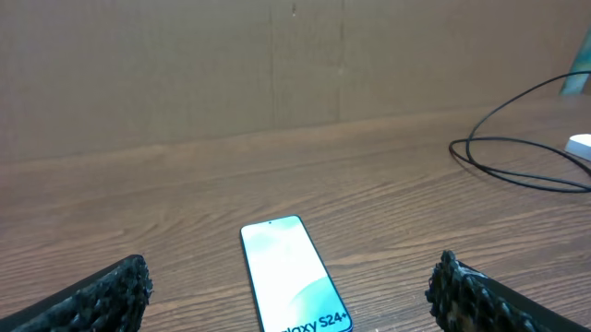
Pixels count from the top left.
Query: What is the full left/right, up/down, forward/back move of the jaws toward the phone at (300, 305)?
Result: 4 mm to the right, then 156 mm down, then 114 mm forward.
